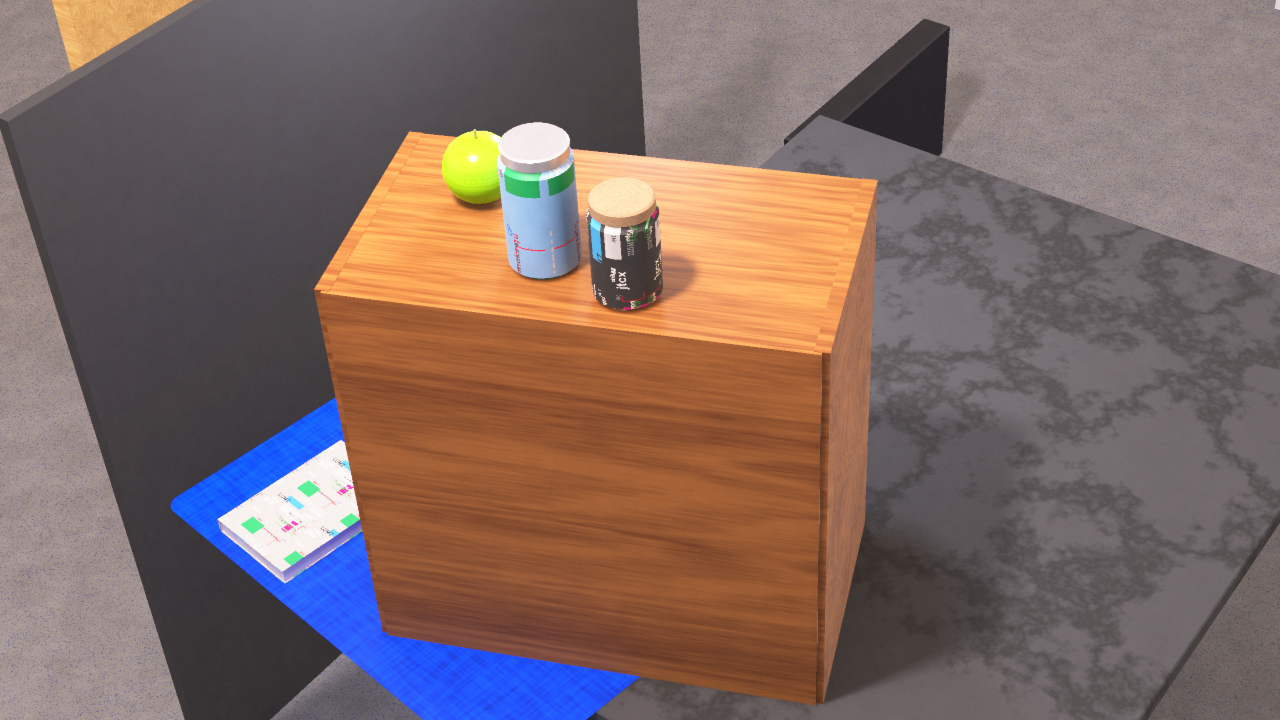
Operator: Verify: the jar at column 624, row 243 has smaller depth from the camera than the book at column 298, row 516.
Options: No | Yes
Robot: Yes
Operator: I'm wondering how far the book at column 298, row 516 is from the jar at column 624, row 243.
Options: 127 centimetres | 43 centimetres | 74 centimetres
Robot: 74 centimetres
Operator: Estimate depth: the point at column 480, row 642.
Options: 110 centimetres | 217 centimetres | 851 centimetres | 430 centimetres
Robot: 217 centimetres
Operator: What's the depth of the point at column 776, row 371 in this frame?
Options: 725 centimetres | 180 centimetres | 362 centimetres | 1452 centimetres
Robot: 180 centimetres
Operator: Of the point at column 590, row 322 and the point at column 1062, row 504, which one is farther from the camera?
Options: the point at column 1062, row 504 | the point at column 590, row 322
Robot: the point at column 1062, row 504
